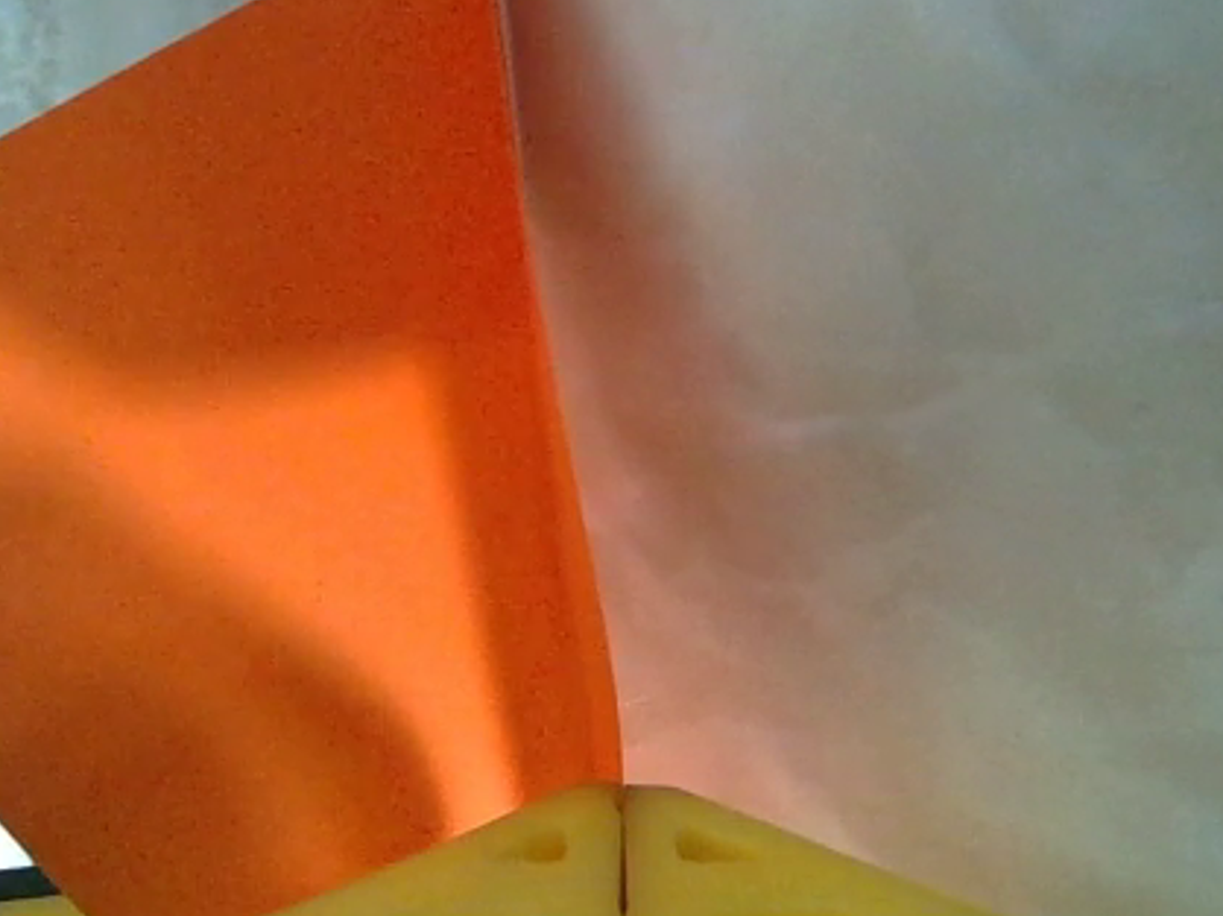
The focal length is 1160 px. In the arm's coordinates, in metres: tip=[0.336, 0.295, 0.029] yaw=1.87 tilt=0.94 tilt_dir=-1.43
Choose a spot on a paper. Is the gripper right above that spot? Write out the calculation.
Paper: pixel (171, 487)
Spot straight below the gripper: (782, 765)
Offset right in the picture ~ -0.044 m
Offset up in the picture ~ 0.022 m
Picture right, in the arm's axes = (cos(yaw), sin(yaw)) = (cos(1.87), sin(1.87)) = (-0.295, 0.956)
Picture up, in the arm's axes = (-sin(yaw), cos(yaw)) = (-0.956, -0.295)
Move = offset right * picture right + offset up * picture up = -0.044 * (-0.295, 0.956) + 0.022 * (-0.956, -0.295) = (-0.008, -0.049) m
New position = tip + move = (0.336, 0.295) + (-0.008, -0.049) = (0.328, 0.246) m
Distance to move = sqrt((-0.008)**2 + (-0.049)**2) = 0.050 m
Lined up (within 0.02 m)? 0.050 >= 0.02, so no
